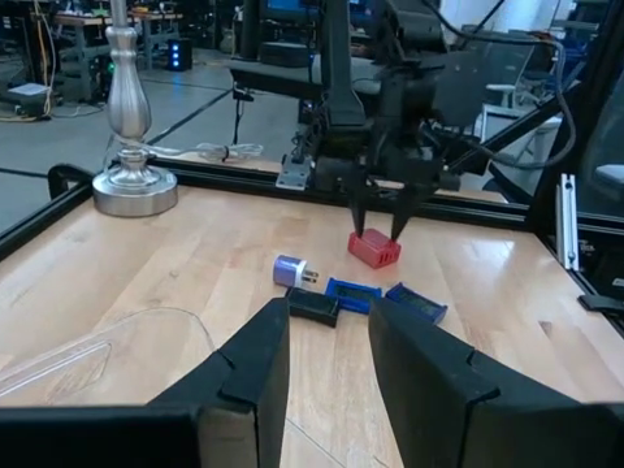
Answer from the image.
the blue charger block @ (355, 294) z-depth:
48 centimetres
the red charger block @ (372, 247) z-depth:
55 centimetres
